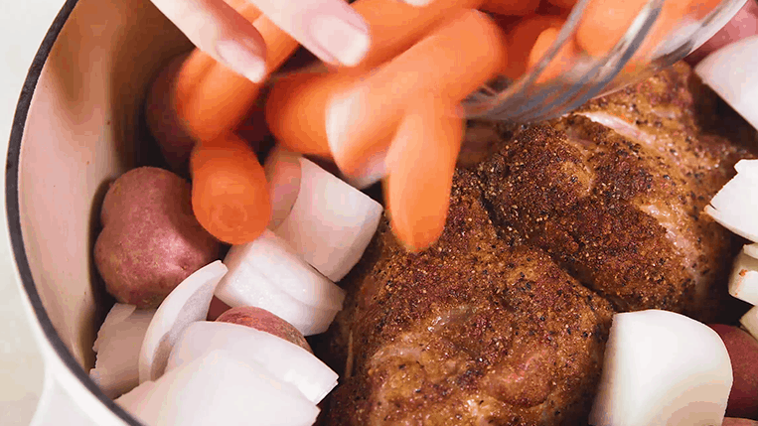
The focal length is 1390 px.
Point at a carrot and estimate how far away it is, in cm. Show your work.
Position in the image: (416, 80)
Edge pixels: (331, 147), (497, 25)
Size in pixels = √((497 − 331)² + (147 − 25)²) = 206 px
True size ≈ 6.2 cm
Depth = focal length × true size / size in pixels = 1390 × 6.2 / 206 = 41.8 cm
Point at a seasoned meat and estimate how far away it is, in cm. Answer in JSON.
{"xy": [460, 349], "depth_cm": 43.3}
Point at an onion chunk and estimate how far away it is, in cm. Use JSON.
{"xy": [662, 379], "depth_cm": 41.7}
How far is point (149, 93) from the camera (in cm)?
49.7
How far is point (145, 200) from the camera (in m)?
0.46
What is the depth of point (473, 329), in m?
0.44
